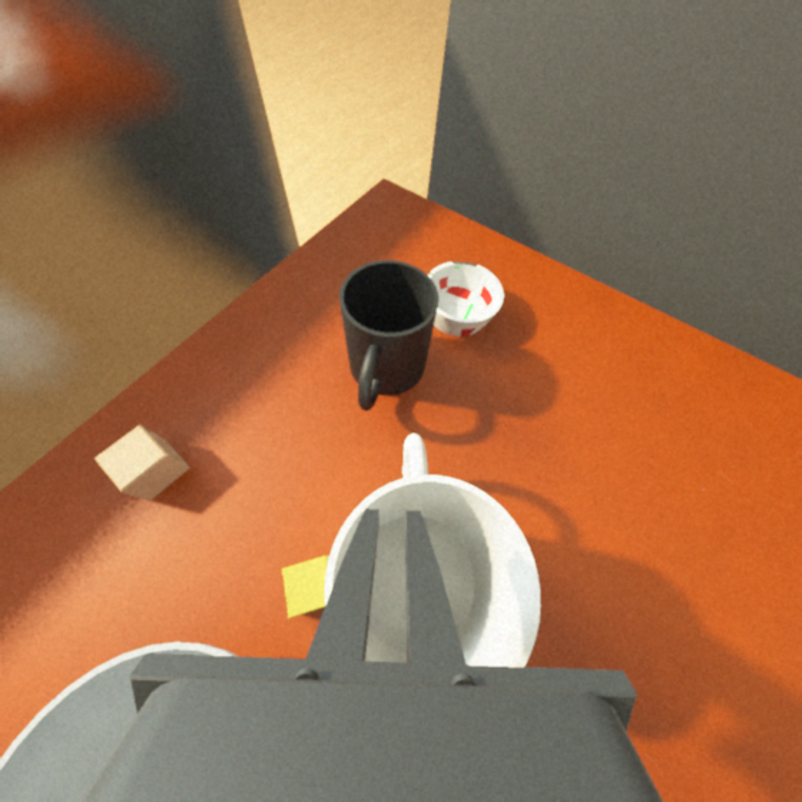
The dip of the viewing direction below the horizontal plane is 64°.
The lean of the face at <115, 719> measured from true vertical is 50°.
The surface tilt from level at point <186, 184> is 90°.
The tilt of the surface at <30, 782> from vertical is 29°.
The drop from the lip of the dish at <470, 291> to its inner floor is 2.5 centimeters.
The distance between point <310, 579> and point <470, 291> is 30.9 centimeters.
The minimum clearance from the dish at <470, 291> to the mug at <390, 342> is 2.1 centimeters.
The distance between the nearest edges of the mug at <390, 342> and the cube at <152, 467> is 14.4 centimeters.
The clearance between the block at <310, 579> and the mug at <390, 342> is 10.7 centimeters.
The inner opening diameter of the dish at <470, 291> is 7.1 centimeters.
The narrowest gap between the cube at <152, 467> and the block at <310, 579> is 11.9 centimeters.
